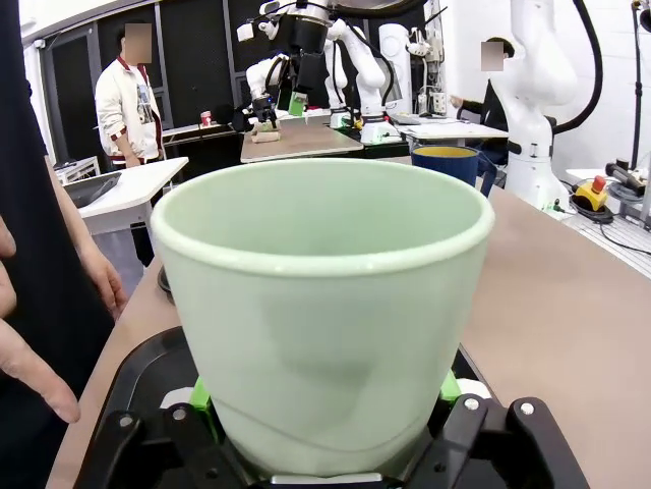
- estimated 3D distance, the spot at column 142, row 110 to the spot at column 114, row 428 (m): 2.15
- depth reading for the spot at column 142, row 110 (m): 1.81
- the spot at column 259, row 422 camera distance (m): 0.08
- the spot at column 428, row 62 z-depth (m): 4.15
